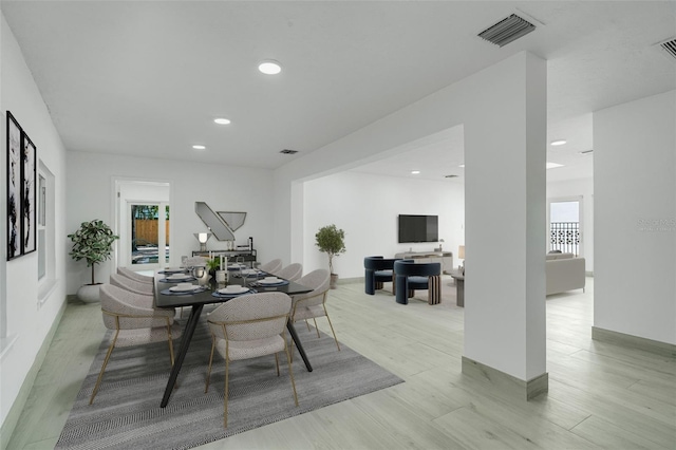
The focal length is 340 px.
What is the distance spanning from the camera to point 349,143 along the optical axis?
189 inches

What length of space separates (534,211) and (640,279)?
6.68 ft

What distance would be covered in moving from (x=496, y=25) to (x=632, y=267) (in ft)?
10.0

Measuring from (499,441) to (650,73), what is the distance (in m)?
3.23

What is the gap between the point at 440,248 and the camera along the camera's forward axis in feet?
31.3

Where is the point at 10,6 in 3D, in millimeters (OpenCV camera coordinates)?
(-1944, -1293, 2041)

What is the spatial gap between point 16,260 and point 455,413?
3.20 metres

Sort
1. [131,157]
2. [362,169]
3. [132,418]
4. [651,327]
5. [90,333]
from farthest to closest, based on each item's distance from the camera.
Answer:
[362,169] > [131,157] > [90,333] > [651,327] > [132,418]

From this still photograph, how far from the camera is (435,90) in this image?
3.24 metres

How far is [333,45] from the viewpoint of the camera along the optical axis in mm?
2475

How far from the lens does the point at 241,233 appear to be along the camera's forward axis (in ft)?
23.8

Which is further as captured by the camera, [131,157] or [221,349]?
[131,157]

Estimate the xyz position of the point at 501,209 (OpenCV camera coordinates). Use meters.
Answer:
(1.28, -0.12, 2.70)

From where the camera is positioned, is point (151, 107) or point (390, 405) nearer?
point (390, 405)

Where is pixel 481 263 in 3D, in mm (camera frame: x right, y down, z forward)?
(1185, 319, 2852)

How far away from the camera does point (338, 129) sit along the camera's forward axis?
4.54 metres

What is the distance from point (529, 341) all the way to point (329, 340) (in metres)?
2.05

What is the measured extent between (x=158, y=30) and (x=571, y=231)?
10406mm

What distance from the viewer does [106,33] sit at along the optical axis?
2.31 m

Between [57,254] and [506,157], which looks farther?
[57,254]

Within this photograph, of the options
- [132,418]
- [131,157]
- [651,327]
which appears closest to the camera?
[132,418]

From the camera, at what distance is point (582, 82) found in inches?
123

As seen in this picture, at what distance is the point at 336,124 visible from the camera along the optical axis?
14.1 ft
